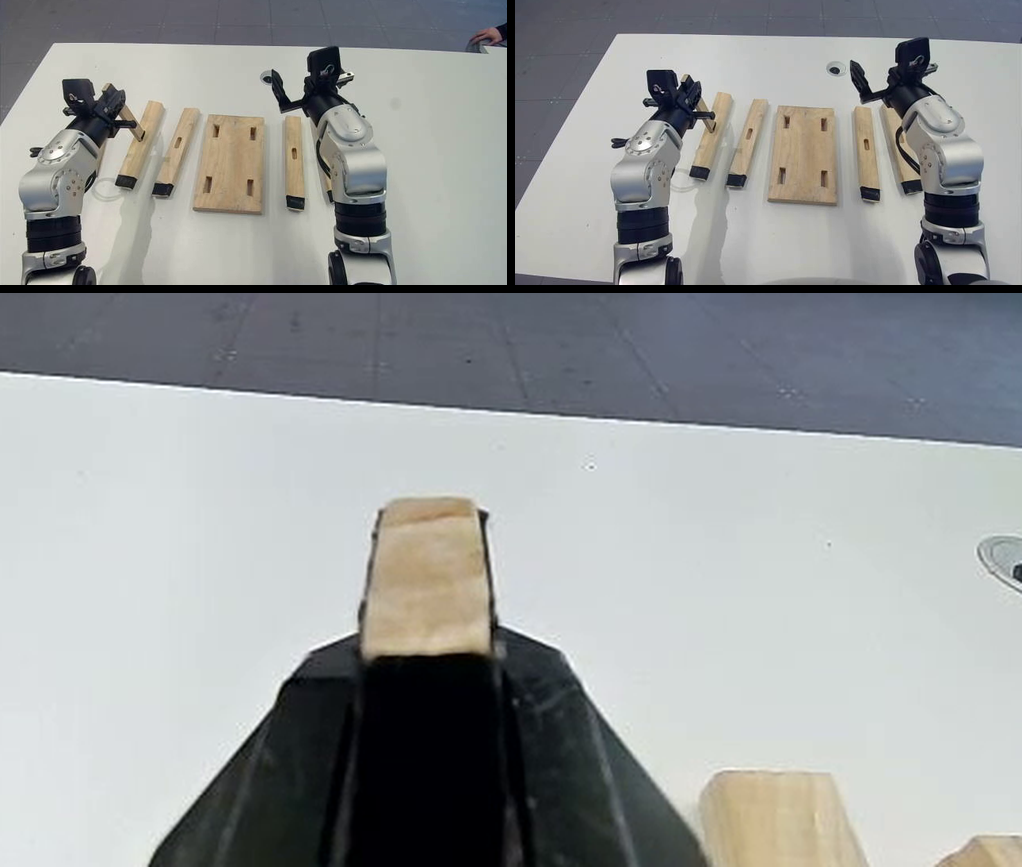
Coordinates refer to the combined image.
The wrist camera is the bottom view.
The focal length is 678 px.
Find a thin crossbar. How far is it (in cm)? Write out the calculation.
Location: (429, 565)
Endpoints: (367, 582), (489, 575)
Apparent span = √((489 - 367)² + (582 - 575)²) = 122 px
Physical span ≈ 1.3 cm
Distance = focal length · physical span / apparent span = 678 · 1.3 / 122 = 7.2 cm
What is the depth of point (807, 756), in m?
0.24
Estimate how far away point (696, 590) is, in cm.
29.9
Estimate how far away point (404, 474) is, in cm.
34.9
